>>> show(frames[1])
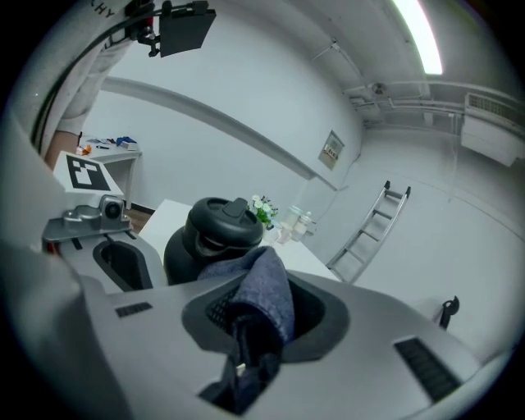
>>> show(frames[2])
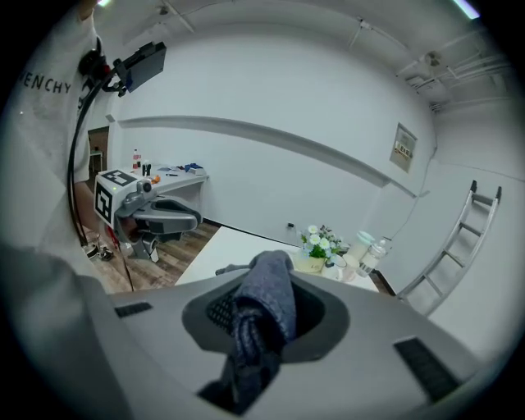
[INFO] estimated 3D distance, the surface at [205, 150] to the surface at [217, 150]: 0.19 m
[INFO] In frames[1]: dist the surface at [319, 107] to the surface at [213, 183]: 1.89 m
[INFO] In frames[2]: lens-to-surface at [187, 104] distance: 1.19 m
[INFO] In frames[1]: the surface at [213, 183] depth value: 1.51 m
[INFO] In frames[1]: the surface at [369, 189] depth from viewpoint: 1.74 m
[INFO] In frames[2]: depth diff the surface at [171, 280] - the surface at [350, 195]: -0.51 m
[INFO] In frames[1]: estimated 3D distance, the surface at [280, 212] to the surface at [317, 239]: 0.95 m
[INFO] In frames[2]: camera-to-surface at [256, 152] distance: 1.43 m
